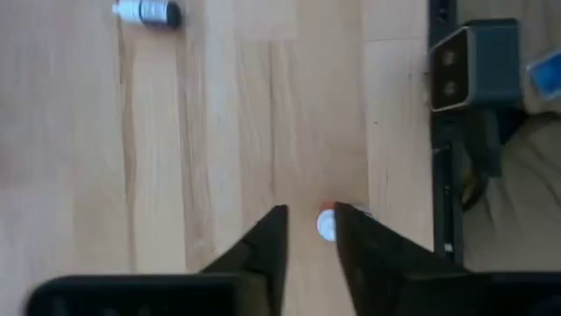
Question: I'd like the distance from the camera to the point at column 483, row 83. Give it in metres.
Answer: 0.145 m

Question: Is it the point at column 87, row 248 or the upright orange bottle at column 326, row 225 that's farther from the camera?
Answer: the point at column 87, row 248

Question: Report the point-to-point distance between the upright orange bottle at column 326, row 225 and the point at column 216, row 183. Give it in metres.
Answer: 0.090 m

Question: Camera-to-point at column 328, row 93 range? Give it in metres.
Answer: 0.205 m

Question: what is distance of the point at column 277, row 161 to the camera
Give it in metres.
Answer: 0.210 m

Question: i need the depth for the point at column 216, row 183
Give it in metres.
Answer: 0.216 m

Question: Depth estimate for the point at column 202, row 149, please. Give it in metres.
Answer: 0.216 m

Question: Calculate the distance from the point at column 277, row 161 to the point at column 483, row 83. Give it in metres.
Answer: 0.132 m

